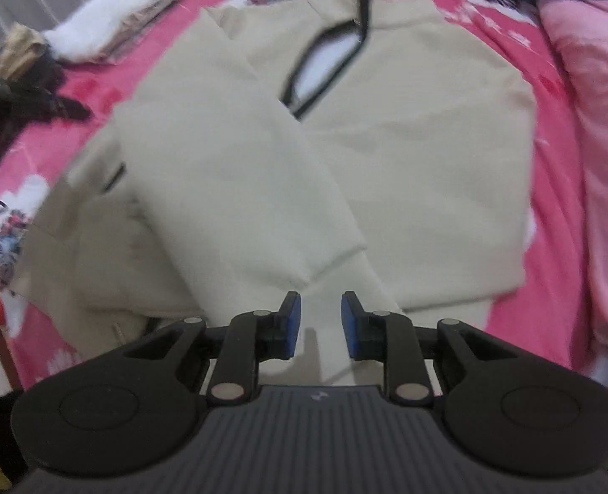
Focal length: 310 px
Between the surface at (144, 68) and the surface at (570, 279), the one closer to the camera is the surface at (570, 279).
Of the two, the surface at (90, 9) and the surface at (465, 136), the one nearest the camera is the surface at (465, 136).
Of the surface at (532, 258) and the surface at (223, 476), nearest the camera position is the surface at (223, 476).
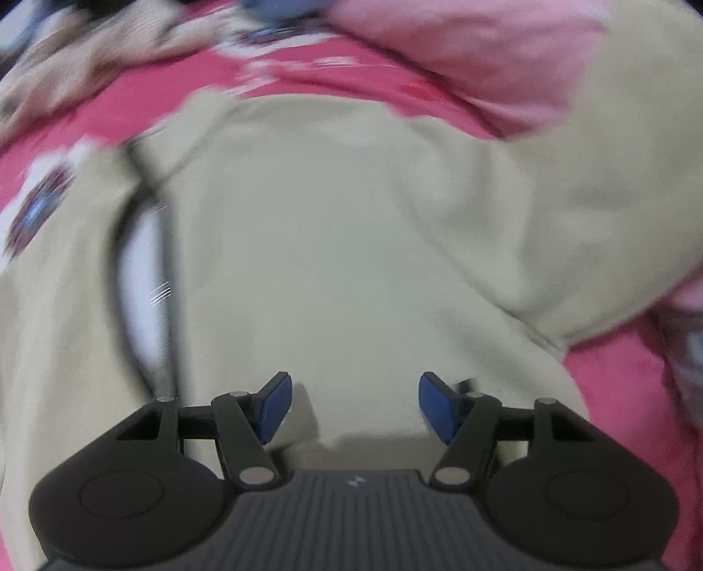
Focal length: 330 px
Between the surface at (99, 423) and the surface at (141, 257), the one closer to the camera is the surface at (99, 423).
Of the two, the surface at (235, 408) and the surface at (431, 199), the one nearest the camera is the surface at (235, 408).
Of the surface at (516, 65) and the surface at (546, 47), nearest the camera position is the surface at (546, 47).
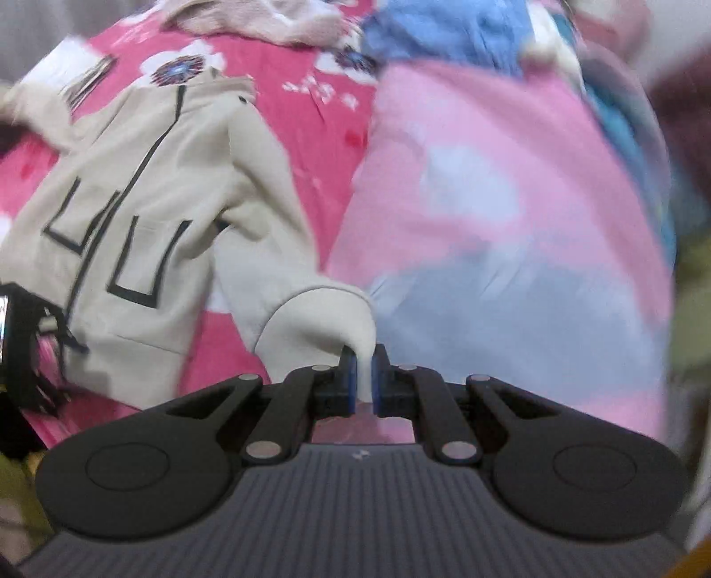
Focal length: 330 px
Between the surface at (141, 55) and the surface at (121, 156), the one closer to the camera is the surface at (121, 156).
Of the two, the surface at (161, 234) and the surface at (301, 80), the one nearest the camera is the surface at (161, 234).
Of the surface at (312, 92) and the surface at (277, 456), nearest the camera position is the surface at (277, 456).
